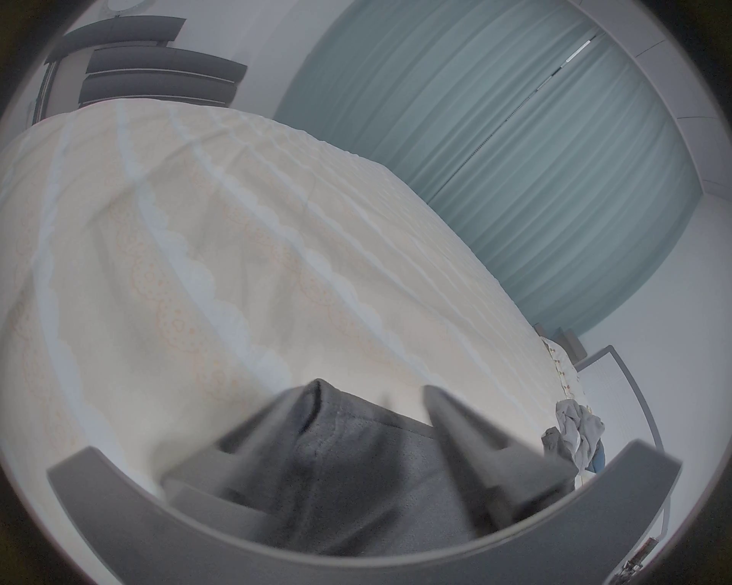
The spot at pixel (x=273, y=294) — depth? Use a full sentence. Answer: The picture puts the spot at pixel (x=273, y=294) at a depth of 4.4 inches.
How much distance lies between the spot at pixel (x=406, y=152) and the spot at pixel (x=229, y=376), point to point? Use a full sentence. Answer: Going straight from the spot at pixel (x=406, y=152) to the spot at pixel (x=229, y=376) covers 58.1 inches.
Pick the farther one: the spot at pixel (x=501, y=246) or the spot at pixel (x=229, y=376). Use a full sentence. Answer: Seen from the camera, of the spot at pixel (x=501, y=246) and the spot at pixel (x=229, y=376) the further one is the spot at pixel (x=501, y=246).
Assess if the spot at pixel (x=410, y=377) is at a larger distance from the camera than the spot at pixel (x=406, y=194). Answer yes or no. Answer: No
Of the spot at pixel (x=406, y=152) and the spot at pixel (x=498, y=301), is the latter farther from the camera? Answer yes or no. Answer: No
